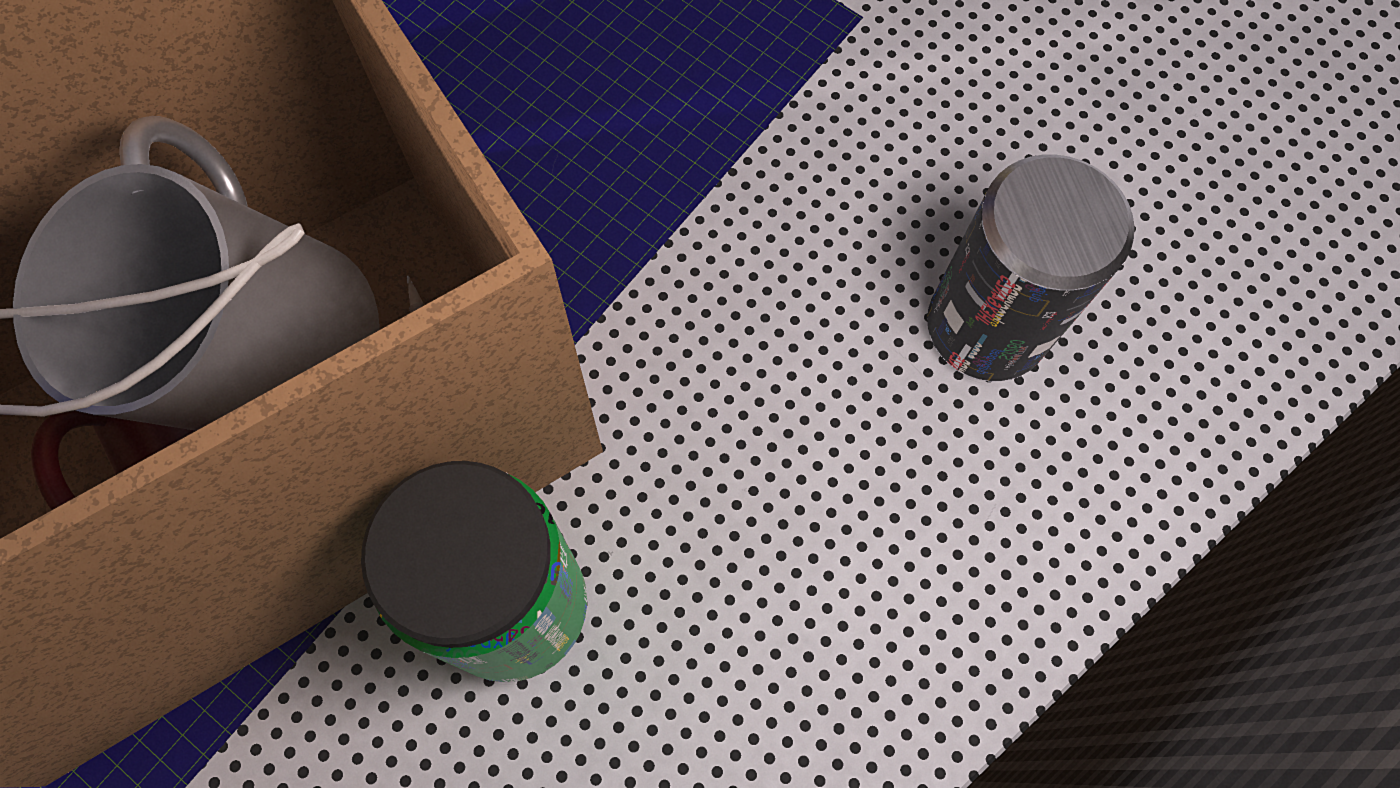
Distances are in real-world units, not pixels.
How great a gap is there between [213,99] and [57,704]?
25.9 centimetres

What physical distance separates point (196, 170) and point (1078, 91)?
0.479 m

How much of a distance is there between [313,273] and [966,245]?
0.930 feet

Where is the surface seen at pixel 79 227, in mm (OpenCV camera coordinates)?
(-232, -62, 402)

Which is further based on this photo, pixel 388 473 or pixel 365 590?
pixel 365 590

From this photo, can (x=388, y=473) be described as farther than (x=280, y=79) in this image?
No

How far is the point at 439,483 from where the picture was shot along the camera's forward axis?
40.2cm

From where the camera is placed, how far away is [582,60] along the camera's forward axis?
63.1cm

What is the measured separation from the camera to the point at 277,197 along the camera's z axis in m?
0.550

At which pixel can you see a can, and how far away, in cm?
(1029, 265), 45.5 cm

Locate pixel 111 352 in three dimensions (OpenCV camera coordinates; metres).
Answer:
(-0.233, -0.016, 0.425)

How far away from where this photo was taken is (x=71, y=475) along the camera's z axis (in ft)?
1.779

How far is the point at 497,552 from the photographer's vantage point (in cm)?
39.4

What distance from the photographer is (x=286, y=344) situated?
0.401 metres

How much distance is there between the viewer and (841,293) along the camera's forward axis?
22.98 inches

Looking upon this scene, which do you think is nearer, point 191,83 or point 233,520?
point 233,520

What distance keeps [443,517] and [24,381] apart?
1.006 ft

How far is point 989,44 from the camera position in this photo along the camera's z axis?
2.094ft
